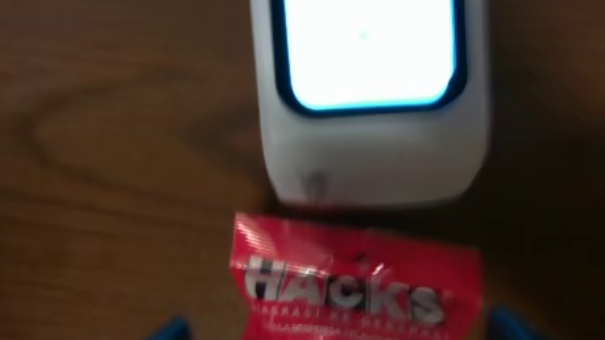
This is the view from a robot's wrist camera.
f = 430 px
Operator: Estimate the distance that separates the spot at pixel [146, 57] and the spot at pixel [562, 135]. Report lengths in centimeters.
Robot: 22.8cm
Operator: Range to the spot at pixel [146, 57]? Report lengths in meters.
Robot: 0.252m
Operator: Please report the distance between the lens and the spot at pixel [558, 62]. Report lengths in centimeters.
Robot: 21.9cm
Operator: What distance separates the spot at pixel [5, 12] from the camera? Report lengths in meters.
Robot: 0.274m
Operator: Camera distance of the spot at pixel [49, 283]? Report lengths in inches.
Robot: 8.8in
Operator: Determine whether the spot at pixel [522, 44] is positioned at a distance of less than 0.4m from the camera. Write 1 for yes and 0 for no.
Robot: 1
